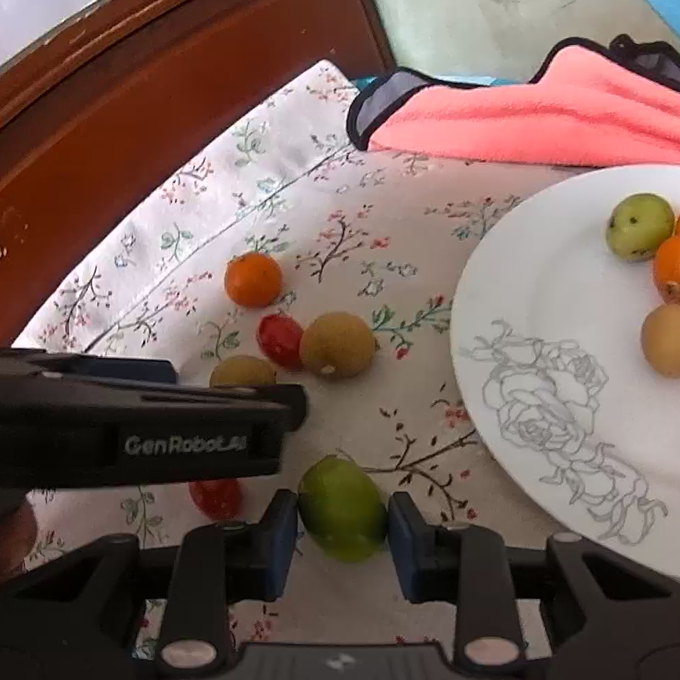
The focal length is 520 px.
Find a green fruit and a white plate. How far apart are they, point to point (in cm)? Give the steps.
Green fruit: pixel (344, 514), depth ≈ 13.0 cm
White plate: pixel (613, 446), depth ≈ 15.3 cm
Gap across the image ≈ 9.0 cm
Depth gap = 15.3 - 13.0 = 2.3 cm
Total distance = √(gap across the image² + depth gap²) = √(9.0² + 2.3²) = 9.3 cm
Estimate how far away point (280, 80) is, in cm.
36.2
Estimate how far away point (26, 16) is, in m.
0.24
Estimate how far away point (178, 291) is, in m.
0.30
